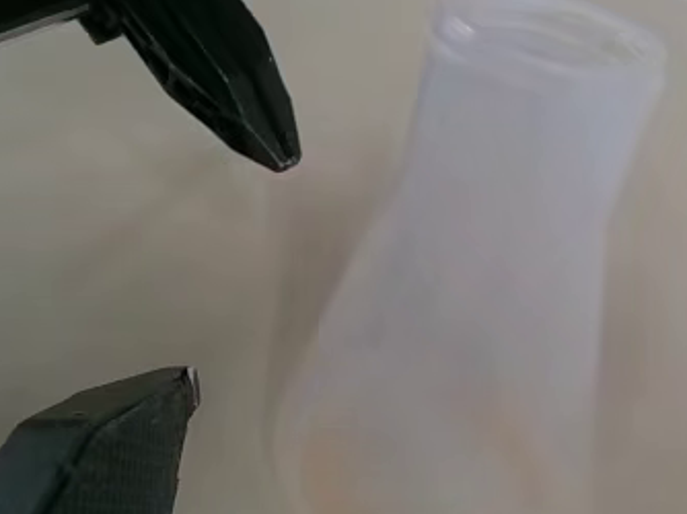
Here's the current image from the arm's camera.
Tell me the distance from the viewpoint to the spot at x=140, y=465. Use a full sentence. Seen from the camera, the spot at x=140, y=465 lies at a depth of 85 mm.
Compute the depth of the spot at x=280, y=153 in camera coordinates. Use a full sentence. The range from the camera to the spot at x=280, y=153 is 242 mm.
Give the depth of the spot at x=151, y=393 relative to the camera. Use a full sentence. The spot at x=151, y=393 sits 91 mm from the camera.
How far is the spot at x=126, y=496 from where the picture was taken? Use a full sentence. Along the camera's viewing axis, the spot at x=126, y=496 is 80 mm out.
Out of the spot at x=54, y=432 and the spot at x=284, y=276, which one is the farther away? Use a full sentence. Of the spot at x=54, y=432 and the spot at x=284, y=276, the one farther from the camera is the spot at x=284, y=276.
Say the depth of the spot at x=208, y=120. Use a full sentence. The image puts the spot at x=208, y=120 at a depth of 249 mm.
